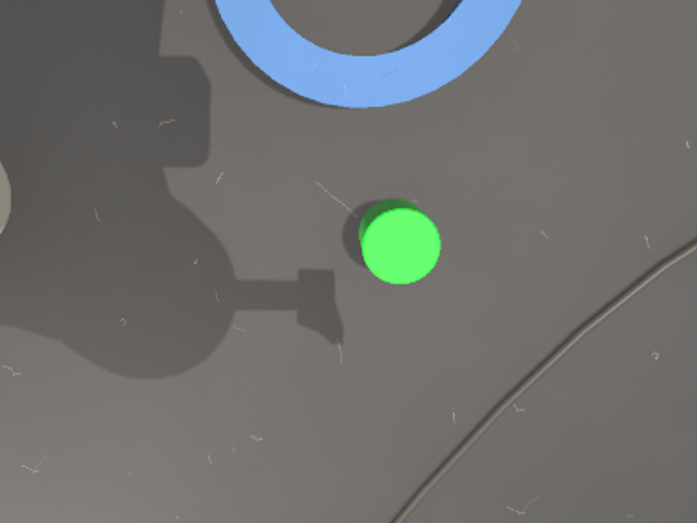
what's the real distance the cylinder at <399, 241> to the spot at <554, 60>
9.0 cm
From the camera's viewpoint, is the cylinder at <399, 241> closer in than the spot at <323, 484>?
yes
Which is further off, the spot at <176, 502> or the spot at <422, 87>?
the spot at <176, 502>
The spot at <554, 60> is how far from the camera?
27.3 cm
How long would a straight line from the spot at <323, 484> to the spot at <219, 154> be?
14.9 cm
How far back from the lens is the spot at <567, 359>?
29.7 cm
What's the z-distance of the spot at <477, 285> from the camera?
29.0 cm
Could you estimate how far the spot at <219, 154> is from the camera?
27.6 cm
